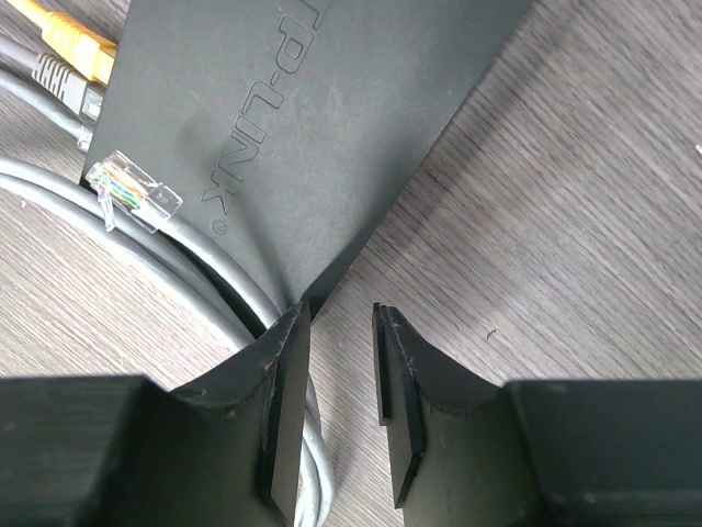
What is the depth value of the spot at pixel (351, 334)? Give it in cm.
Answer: 18.2 cm
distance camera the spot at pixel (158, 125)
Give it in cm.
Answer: 14.0 cm
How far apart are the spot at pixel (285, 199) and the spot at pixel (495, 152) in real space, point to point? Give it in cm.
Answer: 7.1 cm
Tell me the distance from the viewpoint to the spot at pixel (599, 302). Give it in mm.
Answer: 152 mm
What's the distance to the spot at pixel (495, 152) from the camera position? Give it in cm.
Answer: 14.3 cm
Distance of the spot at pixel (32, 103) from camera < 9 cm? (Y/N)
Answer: N
